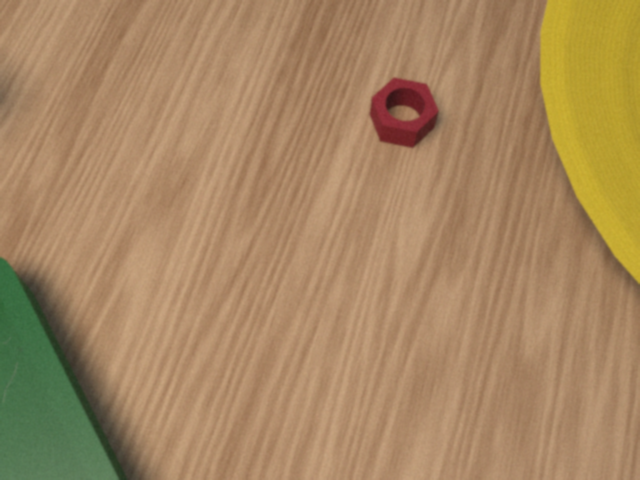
7 inches: is the nut at x=409, y=99 farther than that from the camera? True or false?
Answer:
True.
I need to know which is nearer the camera, the point at x=4, y=351 or the point at x=575, y=33.
Answer:
The point at x=4, y=351.
How far from the camera would you say the point at x=295, y=57 is (inches)?
Answer:
About 11.0 inches.
The point at x=398, y=138 — depth (inches)?
Answer:
About 10.2 inches.
The point at x=575, y=33 to the nut at x=409, y=99, how far (inches)?
Answer:
About 2.3 inches.
What depth would a depth sensor at the camera report for the point at x=549, y=115 (inches)?
Answer:
About 9.7 inches.
Quick one: depth of the point at x=275, y=442 (inches)?
Answer:
About 8.7 inches.
Can you measure the point at x=549, y=115 to the point at x=154, y=285 (inches)?
Answer:
About 5.2 inches.
